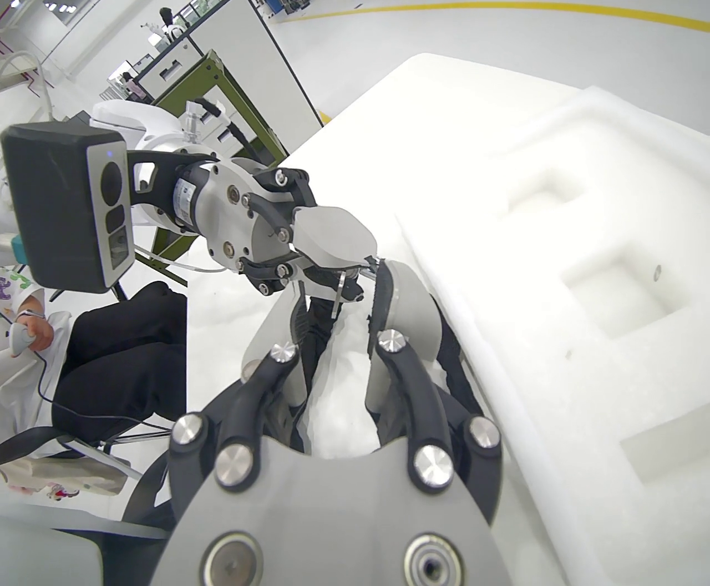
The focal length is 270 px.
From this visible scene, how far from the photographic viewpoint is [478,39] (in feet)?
4.890

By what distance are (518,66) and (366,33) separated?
177.5 cm

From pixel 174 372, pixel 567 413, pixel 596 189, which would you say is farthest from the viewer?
pixel 174 372

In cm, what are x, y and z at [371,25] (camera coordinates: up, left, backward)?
(245.8, -24.3, -236.5)

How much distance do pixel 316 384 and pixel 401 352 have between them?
0.631 ft

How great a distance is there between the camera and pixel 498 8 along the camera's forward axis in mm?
1567

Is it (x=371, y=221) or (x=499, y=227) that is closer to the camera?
(x=499, y=227)

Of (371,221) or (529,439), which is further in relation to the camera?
(371,221)

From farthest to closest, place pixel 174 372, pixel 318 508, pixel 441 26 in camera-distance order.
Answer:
pixel 441 26, pixel 174 372, pixel 318 508

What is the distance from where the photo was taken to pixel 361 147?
40.2 centimetres

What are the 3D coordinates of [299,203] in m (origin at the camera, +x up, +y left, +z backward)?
(0.056, 0.032, -0.183)

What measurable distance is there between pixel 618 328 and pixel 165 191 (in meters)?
0.319

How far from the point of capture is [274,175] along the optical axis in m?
0.177

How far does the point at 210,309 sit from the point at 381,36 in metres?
2.769

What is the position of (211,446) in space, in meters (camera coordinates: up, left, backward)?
(-0.043, 0.036, -0.070)

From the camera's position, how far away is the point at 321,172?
1.383 feet

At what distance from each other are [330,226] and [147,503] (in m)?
0.791

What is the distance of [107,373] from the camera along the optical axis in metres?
0.540

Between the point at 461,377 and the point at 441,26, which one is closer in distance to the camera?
the point at 461,377

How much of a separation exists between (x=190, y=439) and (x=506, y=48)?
205.6cm

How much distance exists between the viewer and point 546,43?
1.216 meters

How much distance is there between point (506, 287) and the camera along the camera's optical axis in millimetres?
184

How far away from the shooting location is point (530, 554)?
14.0cm
